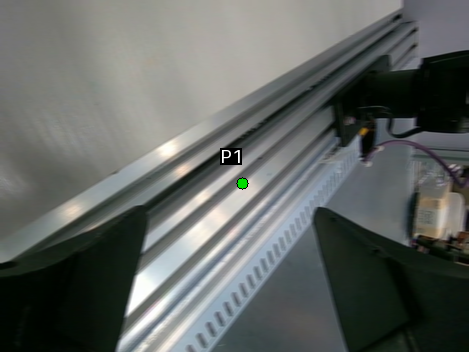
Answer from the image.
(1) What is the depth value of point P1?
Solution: 24.3 centimetres.
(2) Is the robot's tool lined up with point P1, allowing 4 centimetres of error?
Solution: No.
